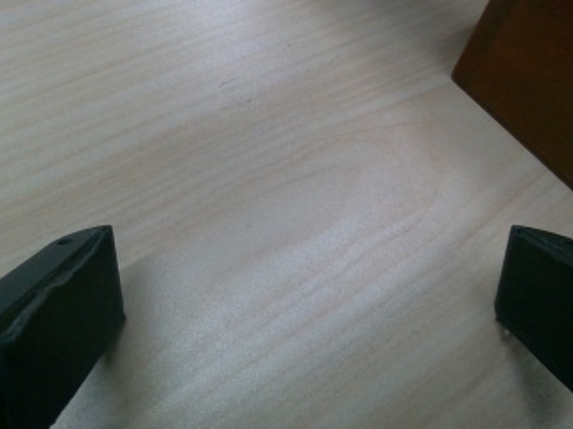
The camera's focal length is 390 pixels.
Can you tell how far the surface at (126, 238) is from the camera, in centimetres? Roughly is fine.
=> Its depth is about 10 centimetres.
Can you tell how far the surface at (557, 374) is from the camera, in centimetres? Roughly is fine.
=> Its depth is about 8 centimetres.
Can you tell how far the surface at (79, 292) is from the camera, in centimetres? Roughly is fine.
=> Its depth is about 7 centimetres.
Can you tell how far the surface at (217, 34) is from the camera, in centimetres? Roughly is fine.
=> Its depth is about 14 centimetres.
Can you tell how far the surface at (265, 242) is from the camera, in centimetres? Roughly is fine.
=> Its depth is about 11 centimetres.
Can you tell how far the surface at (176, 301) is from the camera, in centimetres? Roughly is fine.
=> Its depth is about 10 centimetres.
